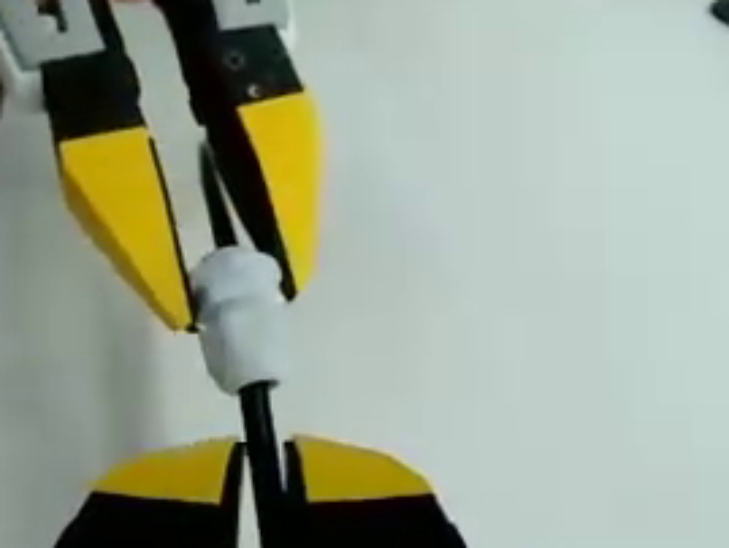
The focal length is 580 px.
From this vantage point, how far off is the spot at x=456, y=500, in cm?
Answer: It's roughly 22.1 centimetres from the lens.
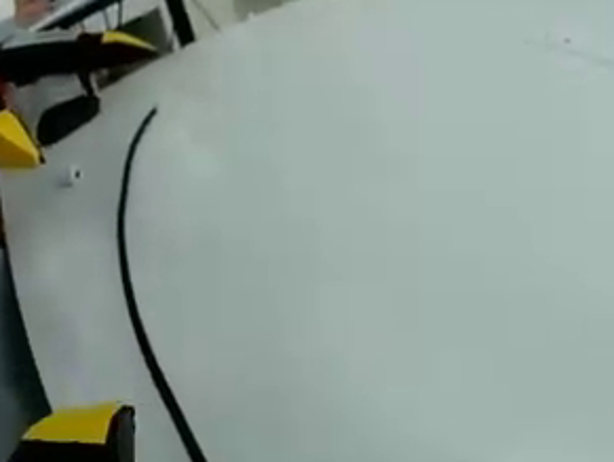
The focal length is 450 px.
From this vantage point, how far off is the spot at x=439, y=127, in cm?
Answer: It's roughly 34.1 centimetres from the lens.
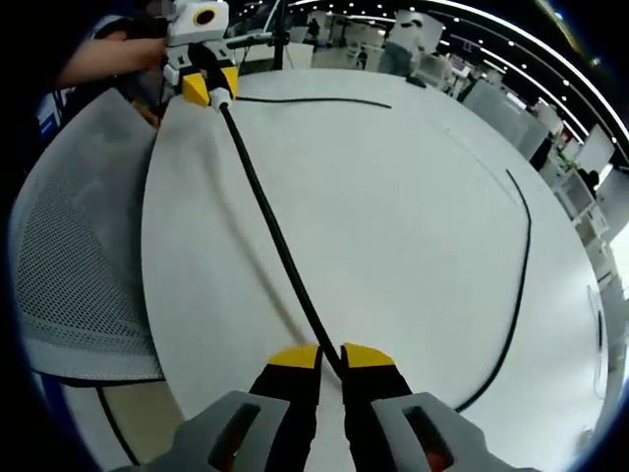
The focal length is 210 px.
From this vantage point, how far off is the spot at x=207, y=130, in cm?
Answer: It's roughly 26.9 centimetres from the lens.
